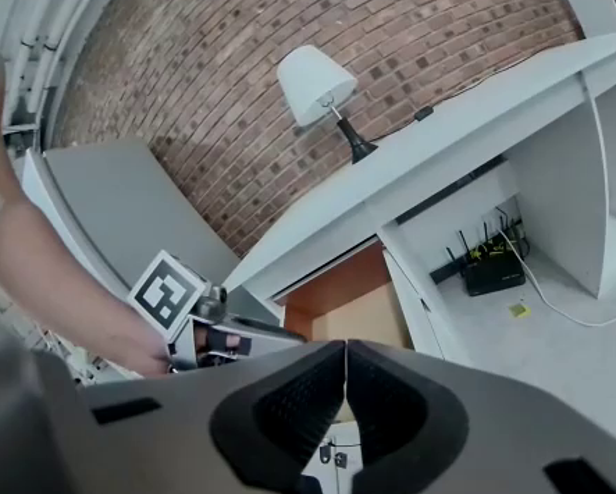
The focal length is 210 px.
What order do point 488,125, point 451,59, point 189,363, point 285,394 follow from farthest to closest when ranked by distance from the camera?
1. point 451,59
2. point 488,125
3. point 189,363
4. point 285,394

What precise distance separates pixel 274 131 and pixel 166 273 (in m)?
0.800

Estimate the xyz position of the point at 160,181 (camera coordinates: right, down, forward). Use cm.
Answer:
(-69.5, -29.0, 89.4)

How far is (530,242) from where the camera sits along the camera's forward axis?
0.628 metres

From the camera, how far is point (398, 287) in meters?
0.322

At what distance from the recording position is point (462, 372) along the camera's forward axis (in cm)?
5.6

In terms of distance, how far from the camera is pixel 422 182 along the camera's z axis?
0.301m

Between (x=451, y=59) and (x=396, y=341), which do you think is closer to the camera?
(x=396, y=341)

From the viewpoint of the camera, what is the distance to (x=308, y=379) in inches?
2.93

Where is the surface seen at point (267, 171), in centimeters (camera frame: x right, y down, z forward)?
(-18.4, -32.8, 90.9)

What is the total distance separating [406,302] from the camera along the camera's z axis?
0.974ft

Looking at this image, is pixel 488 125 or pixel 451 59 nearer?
pixel 488 125

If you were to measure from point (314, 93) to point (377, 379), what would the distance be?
0.598 m

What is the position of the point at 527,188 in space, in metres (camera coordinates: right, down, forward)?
(0.779, -0.212, 0.486)

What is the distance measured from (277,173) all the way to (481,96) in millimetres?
789

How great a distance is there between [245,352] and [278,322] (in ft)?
2.914

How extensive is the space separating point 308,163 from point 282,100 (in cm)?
27.7

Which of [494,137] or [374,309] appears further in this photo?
[374,309]

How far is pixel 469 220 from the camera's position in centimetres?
67.4

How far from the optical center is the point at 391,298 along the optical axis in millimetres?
427

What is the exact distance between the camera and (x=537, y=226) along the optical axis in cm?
52.7

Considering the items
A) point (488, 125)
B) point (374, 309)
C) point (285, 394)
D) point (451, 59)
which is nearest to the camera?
point (285, 394)

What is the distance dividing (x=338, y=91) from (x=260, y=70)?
0.450 meters
